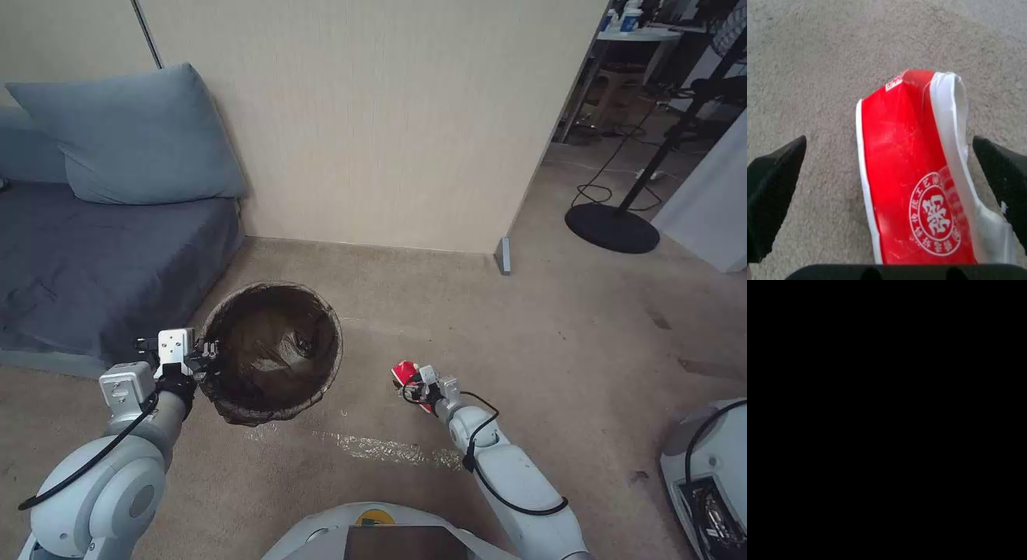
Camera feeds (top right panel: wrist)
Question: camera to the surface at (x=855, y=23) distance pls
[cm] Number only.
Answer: 22.1

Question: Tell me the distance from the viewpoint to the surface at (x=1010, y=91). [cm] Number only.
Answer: 18.0

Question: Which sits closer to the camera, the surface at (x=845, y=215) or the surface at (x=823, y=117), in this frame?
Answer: surface at (x=845, y=215)

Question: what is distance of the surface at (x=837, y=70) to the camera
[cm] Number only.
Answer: 20.0

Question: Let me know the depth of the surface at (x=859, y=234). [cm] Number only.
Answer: 14.8

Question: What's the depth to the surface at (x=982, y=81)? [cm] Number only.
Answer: 18.5

